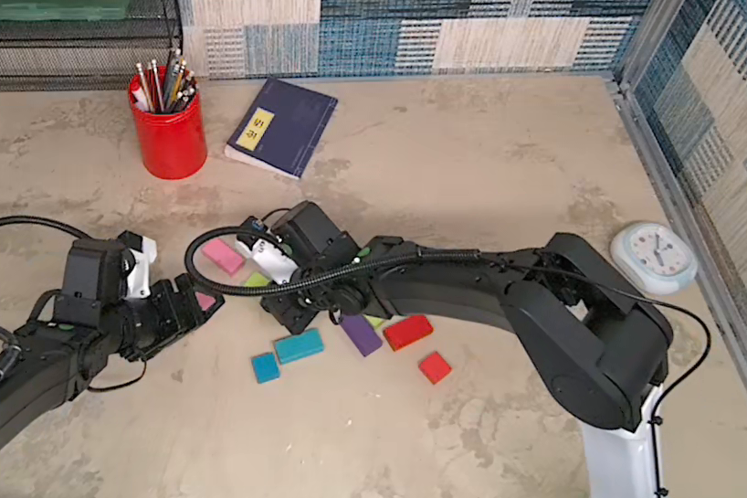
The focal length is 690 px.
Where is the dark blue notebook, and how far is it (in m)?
(281, 126), 1.161 m
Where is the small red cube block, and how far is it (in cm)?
(433, 365), 90.1 cm
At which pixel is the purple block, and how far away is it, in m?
(362, 333), 0.928 m
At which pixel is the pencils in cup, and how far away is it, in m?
(170, 86), 1.047 m
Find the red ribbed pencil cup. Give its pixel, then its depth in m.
(173, 143), 1.081 m
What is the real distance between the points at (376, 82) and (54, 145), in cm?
57.6
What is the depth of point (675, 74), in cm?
114.6
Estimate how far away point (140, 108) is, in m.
1.034
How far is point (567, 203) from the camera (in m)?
1.072
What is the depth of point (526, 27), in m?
1.201
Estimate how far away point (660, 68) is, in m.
1.188
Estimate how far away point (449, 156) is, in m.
1.137
